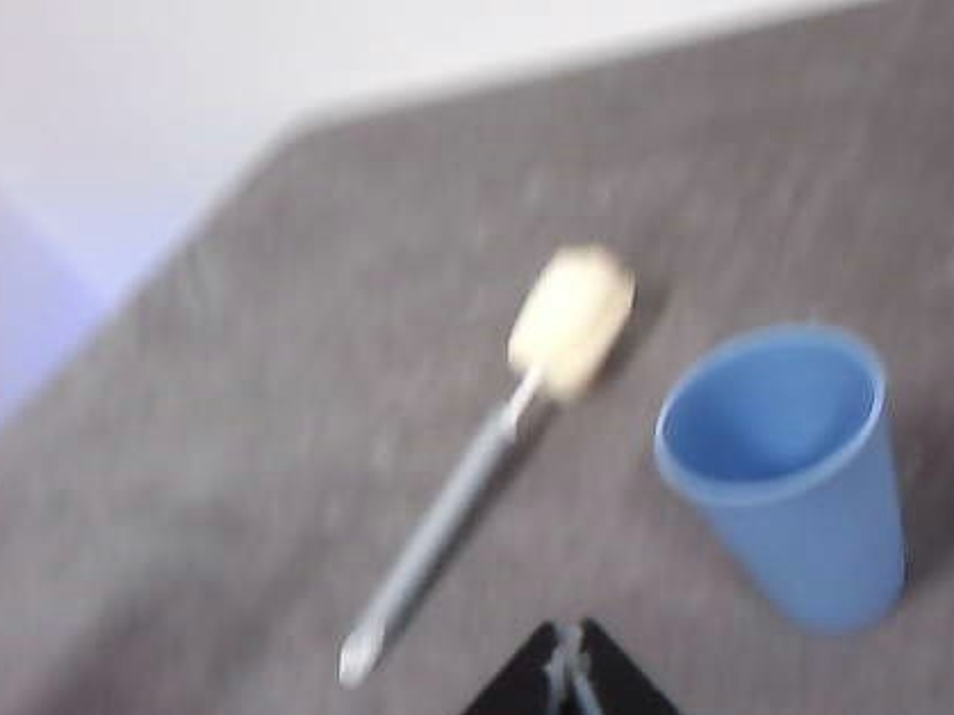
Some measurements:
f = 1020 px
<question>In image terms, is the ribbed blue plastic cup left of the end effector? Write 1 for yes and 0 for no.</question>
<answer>0</answer>
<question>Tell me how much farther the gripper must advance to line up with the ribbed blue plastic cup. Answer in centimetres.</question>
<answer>27.6 centimeters.</answer>
